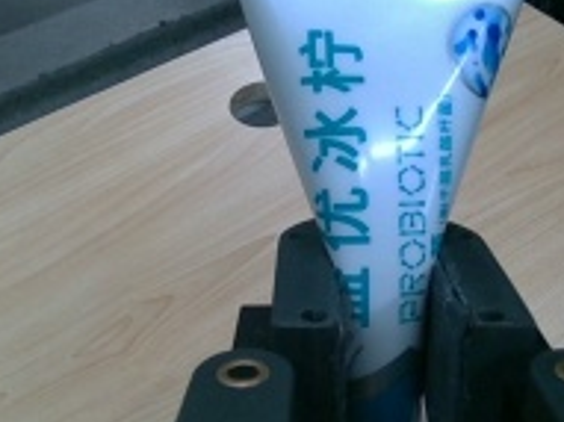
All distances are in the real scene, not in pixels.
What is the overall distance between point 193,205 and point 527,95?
0.253 meters

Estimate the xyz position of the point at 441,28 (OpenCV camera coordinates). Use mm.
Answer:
(19, -22, 77)

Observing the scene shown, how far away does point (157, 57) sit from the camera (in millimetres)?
1416

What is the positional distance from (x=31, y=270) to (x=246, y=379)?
0.341 metres

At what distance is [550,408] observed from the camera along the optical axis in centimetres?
6.4

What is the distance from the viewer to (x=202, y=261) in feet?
1.246

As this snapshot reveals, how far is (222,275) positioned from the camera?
372mm

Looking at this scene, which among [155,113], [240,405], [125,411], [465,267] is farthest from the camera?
[155,113]

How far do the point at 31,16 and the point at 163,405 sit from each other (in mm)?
1415

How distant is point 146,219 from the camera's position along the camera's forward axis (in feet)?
1.314

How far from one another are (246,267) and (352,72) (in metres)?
0.303

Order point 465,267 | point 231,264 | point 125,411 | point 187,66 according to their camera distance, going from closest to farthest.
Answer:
1. point 465,267
2. point 125,411
3. point 231,264
4. point 187,66

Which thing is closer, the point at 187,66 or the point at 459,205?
the point at 459,205

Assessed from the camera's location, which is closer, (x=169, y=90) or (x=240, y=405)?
(x=240, y=405)

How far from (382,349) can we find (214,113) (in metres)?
0.386

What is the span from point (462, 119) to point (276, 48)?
0.082ft

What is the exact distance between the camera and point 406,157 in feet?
0.265

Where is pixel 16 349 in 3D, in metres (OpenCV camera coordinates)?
(-0.142, 0.075, 0.348)

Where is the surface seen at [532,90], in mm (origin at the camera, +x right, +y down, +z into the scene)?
(185, -89, 466)

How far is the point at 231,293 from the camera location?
14.34 inches

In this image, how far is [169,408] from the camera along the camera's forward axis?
323 mm

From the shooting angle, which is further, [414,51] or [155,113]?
[155,113]

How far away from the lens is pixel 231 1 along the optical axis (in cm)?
153.8
